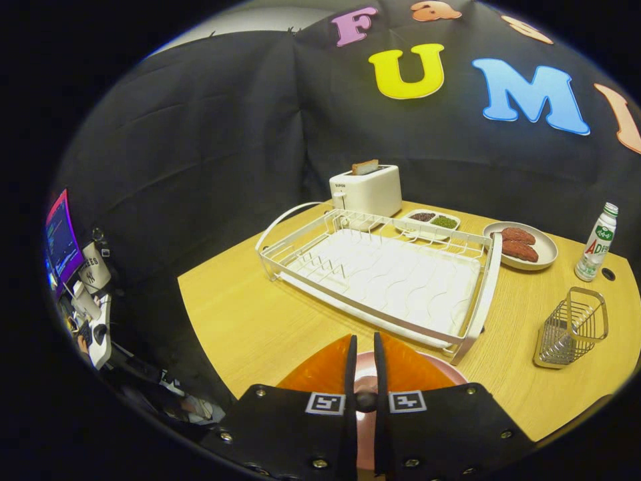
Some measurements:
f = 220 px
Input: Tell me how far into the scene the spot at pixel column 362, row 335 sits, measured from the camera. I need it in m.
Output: around 0.275 m
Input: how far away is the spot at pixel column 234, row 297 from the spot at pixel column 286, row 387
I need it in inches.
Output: around 14.5 in
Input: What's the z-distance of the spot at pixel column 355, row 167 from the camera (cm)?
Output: around 57.4 cm
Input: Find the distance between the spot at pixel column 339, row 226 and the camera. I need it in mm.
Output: around 595 mm
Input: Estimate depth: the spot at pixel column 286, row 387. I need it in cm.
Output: around 7.7 cm
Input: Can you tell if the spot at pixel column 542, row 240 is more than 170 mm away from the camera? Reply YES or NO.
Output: YES
